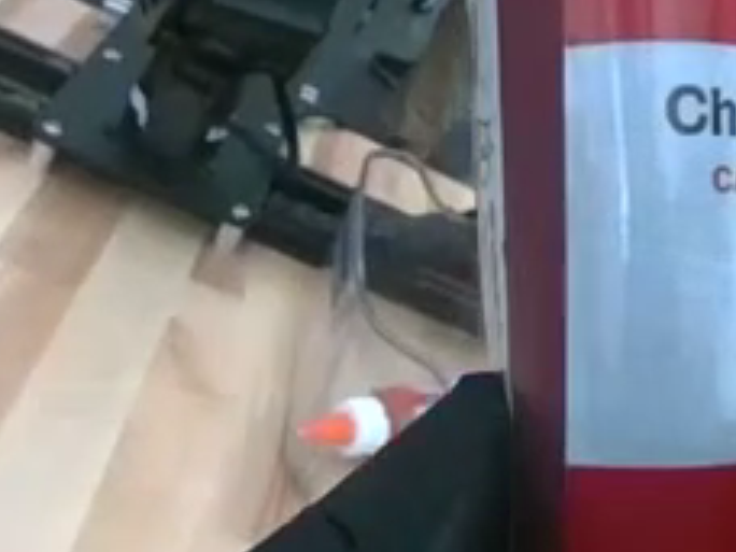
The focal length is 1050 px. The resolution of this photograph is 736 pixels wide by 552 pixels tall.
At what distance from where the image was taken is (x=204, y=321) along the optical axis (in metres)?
0.56

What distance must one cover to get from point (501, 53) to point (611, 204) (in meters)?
0.02

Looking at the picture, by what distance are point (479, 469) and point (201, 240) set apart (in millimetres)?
546

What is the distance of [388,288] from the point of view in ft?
2.15

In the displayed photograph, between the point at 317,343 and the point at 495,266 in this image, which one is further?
the point at 317,343

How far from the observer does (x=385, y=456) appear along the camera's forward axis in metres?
0.09

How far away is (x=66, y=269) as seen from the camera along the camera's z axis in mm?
550

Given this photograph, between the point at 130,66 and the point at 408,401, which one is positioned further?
the point at 130,66

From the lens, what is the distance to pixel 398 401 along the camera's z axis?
1.708 ft

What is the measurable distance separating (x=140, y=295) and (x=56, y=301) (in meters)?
0.04

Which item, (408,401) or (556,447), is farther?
(408,401)

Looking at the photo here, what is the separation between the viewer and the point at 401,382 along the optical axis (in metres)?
0.58

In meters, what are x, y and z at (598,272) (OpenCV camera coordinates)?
(0.020, 0.000, 0.090)

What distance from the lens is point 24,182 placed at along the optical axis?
1.933 feet

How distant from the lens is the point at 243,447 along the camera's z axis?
507 mm

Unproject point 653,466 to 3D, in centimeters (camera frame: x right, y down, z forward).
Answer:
(2.4, 1.6, 8.7)

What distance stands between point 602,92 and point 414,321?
550 mm

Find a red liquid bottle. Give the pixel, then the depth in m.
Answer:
[634,227], 0.089 m
